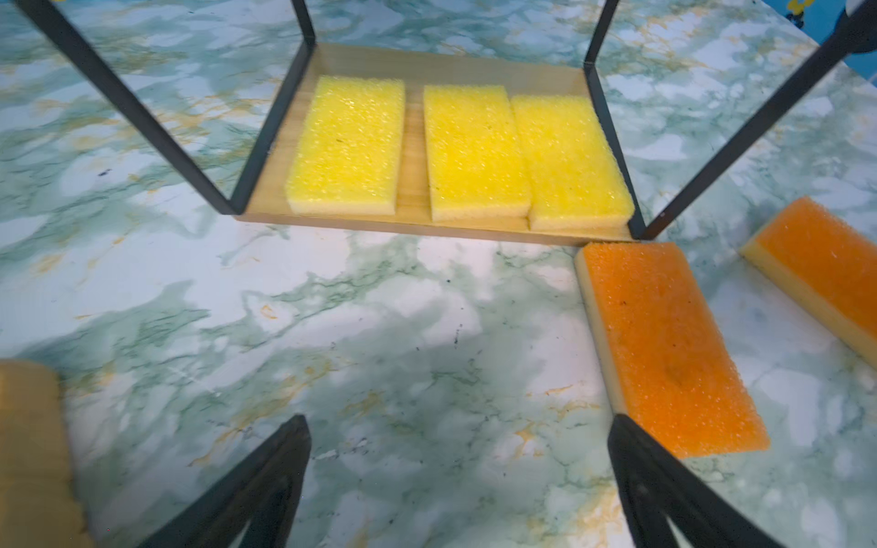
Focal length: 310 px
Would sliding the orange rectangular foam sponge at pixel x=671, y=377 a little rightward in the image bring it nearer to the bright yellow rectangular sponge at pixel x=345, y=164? no
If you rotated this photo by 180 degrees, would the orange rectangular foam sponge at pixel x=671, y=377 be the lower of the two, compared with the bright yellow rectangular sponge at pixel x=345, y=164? no
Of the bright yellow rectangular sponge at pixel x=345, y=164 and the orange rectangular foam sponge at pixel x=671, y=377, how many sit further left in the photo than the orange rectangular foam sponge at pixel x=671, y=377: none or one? one
